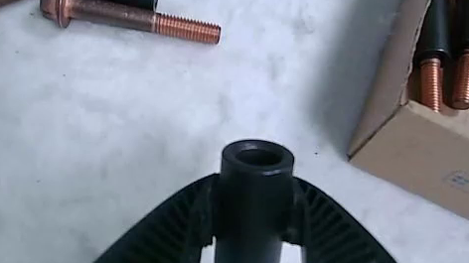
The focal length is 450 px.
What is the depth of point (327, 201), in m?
0.119
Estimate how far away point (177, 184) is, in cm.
17.2
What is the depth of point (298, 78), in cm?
20.7
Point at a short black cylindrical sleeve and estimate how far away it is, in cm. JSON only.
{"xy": [252, 249], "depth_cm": 12.3}
